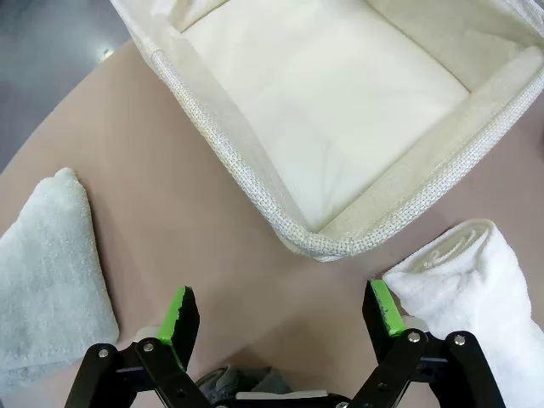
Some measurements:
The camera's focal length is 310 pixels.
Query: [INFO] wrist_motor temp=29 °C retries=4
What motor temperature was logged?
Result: 29 °C
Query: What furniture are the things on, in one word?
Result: Table
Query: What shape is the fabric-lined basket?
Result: The basket is rectangular with rounded corners.
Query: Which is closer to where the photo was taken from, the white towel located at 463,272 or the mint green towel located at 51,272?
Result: Should be the white towel.
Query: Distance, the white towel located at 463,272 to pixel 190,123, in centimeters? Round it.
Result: The distance is about 25 cm.
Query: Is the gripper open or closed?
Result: The gripper is open.
